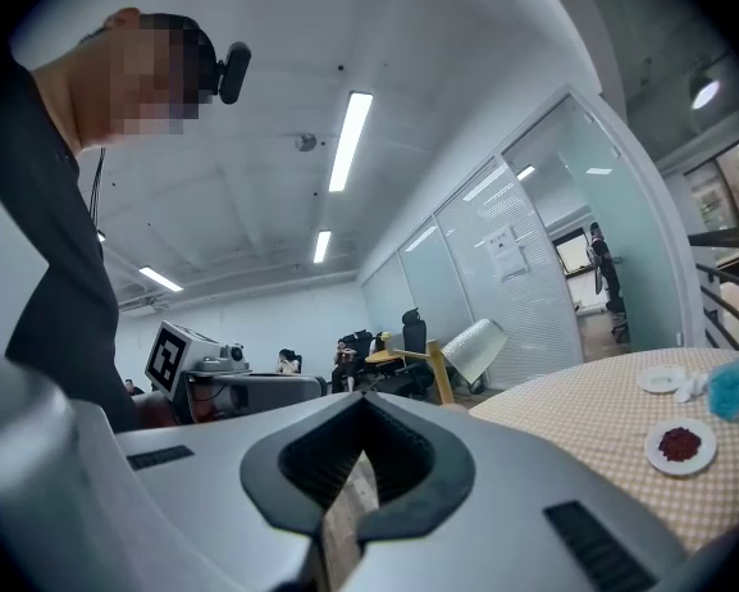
Which lies at the greater depth: the point at (441, 174) or the point at (237, 240)?
=> The more distant is the point at (237, 240).
How far off is the point at (364, 221) from whoever took this picture? No need to be exact.
=> Close to 14 feet.
Estimate, in the real 3D scene, the distance from the point at (441, 174) to the point at (446, 240). No need to be exact.
=> 3 feet
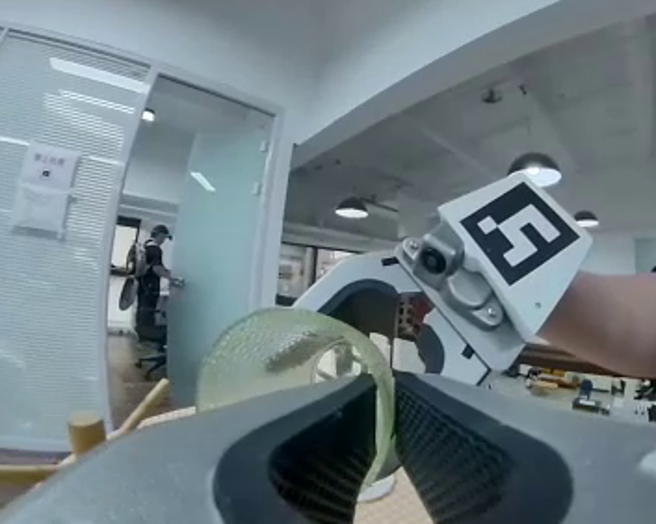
How far off is the point at (231, 316) from whoever took this picture? No need to be exact.
=> Close to 7 feet.
Estimate, in the real 3D scene, the distance from the point at (331, 104) to the point at (235, 140). No need to be exact.
=> 3 feet
